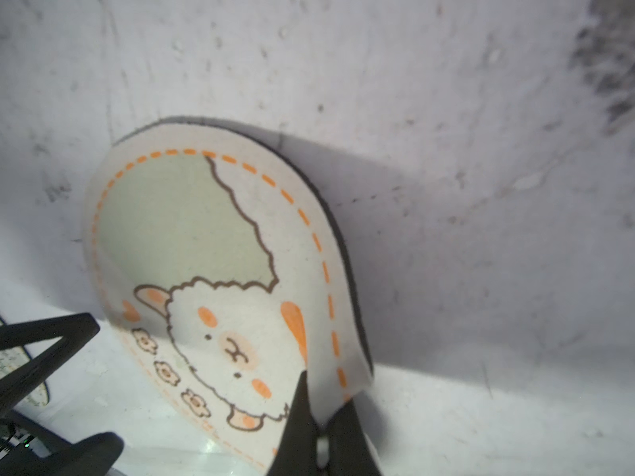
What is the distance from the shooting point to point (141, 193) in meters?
0.110

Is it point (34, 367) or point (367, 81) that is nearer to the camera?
point (367, 81)

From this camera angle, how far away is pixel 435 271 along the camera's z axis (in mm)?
77

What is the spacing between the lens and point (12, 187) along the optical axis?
146 mm

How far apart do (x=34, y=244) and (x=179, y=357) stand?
0.111 metres

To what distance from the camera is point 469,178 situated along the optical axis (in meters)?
0.064

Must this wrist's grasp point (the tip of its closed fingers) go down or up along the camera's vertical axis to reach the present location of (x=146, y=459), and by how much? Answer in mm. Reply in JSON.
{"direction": "down", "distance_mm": 134}

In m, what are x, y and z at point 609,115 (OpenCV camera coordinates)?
(0.057, -0.022, 0.052)

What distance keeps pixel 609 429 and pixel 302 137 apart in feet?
0.383

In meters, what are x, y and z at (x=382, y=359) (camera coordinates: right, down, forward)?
(0.024, 0.041, 0.097)

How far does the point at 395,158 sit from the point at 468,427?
0.092 metres

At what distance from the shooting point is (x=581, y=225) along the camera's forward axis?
6.0 cm

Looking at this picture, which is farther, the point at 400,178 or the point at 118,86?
the point at 118,86

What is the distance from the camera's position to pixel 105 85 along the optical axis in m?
0.094

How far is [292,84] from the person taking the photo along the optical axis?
71mm

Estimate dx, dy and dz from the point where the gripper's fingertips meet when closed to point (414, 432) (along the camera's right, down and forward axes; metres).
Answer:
(0.037, 0.022, 0.010)

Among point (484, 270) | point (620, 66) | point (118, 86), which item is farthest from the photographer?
point (118, 86)

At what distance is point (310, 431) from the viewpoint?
6.8cm

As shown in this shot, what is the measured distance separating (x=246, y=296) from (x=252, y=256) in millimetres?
20

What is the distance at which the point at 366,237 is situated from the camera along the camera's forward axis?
3.17 inches

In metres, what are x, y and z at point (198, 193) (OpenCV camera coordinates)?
(-0.044, -0.015, 0.099)

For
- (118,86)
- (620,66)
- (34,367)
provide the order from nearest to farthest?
(620,66), (118,86), (34,367)

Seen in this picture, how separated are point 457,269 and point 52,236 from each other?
202 millimetres

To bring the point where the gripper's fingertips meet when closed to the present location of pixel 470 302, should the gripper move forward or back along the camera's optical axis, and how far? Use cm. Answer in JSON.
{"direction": "back", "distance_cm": 1.9}

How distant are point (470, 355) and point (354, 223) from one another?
53mm

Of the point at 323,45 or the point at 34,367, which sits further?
the point at 34,367

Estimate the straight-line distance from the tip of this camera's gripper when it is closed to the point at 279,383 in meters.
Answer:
0.038
